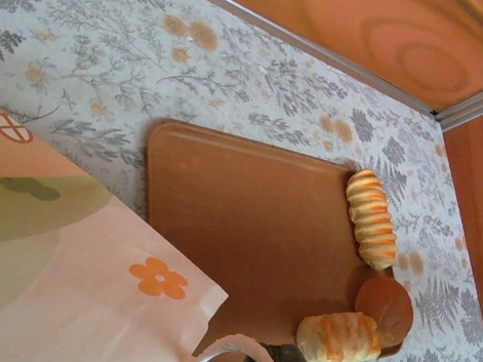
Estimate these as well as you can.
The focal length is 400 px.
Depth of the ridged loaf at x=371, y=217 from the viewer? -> 558 mm
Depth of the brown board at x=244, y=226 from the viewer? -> 453 mm
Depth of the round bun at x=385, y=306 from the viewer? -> 513 mm
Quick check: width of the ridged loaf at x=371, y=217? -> 55 mm
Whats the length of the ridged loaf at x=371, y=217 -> 146 mm
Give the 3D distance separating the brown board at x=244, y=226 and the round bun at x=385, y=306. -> 213 mm
